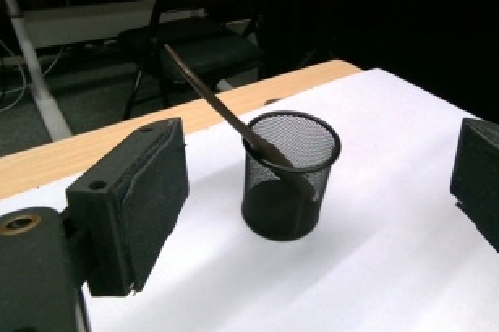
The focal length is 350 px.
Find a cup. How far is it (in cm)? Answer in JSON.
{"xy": [282, 204], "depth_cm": 32.1}
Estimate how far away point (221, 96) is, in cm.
59.4
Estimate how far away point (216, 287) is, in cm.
30.4
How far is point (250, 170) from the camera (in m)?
0.321
